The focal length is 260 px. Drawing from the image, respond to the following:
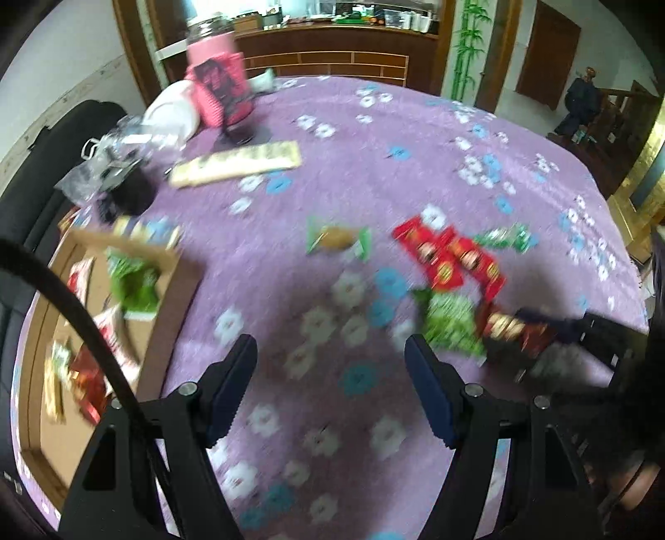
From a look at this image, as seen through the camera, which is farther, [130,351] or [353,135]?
[353,135]

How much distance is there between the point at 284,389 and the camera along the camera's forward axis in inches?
5.83

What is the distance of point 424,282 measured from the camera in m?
0.184

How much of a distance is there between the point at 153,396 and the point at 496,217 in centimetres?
33.7

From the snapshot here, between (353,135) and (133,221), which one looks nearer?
(133,221)

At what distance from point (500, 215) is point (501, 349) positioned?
6.20 inches

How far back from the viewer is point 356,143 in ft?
0.874

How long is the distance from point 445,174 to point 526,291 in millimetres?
150

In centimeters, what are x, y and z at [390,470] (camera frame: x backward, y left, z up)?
(-12.1, -3.8, -12.3)

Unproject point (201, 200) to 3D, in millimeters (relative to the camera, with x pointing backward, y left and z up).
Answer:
(-230, 130, 74)

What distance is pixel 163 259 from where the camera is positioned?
0.155 m

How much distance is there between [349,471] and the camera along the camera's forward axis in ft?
0.401

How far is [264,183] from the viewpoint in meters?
0.239

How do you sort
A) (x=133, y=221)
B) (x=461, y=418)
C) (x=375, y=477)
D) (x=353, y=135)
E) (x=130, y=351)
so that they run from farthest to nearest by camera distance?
(x=353, y=135), (x=133, y=221), (x=130, y=351), (x=375, y=477), (x=461, y=418)

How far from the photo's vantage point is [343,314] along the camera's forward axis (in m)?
0.174

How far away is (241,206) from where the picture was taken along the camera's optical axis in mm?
223

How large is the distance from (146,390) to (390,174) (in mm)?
279

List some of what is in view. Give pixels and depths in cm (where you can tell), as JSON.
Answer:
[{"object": "black cup", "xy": [129, 195], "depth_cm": 20.8}, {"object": "dark sofa", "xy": [25, 175]}, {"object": "cream long box", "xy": [237, 164], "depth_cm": 23.3}, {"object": "white bowl", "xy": [171, 112], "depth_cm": 24.2}, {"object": "pink jar", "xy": [220, 92], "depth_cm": 21.6}, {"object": "cardboard tray", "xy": [166, 328], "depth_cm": 14.4}]
